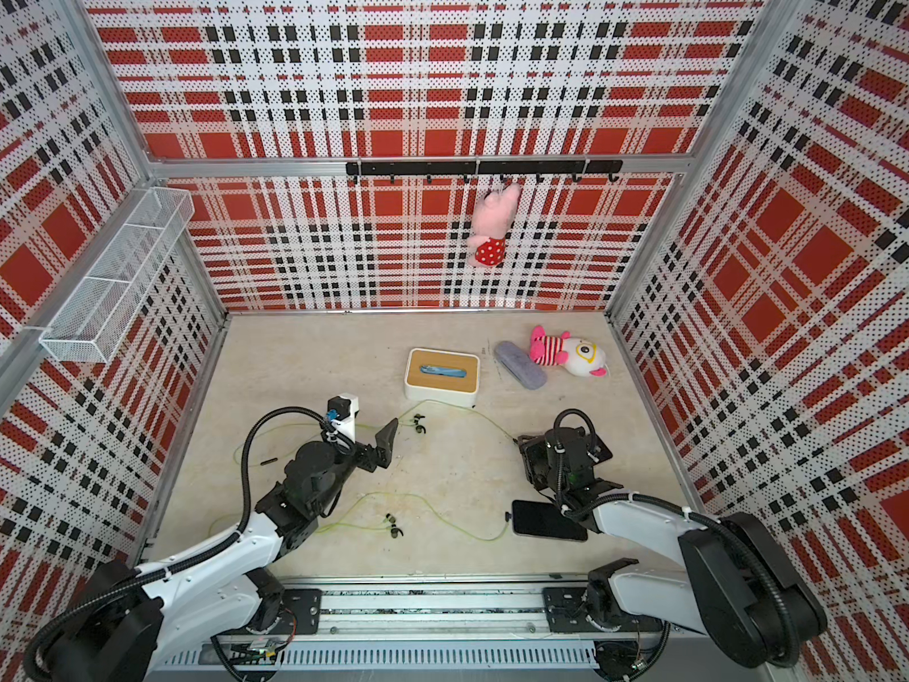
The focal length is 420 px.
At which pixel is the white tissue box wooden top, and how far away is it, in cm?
(452, 378), 106.0 cm
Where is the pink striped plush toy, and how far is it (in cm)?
(582, 357), 102.8 cm
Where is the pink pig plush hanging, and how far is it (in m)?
(492, 215), 0.933 m
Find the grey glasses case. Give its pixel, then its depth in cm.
(514, 358), 108.6 cm
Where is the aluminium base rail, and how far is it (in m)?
(484, 628), 0.740 m
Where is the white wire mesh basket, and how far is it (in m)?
(85, 327), 0.694 m
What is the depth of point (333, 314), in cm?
129.6
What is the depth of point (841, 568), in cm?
63.4
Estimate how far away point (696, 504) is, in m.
0.924
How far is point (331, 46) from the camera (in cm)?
75.4
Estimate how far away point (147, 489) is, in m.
0.928
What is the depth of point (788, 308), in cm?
71.6
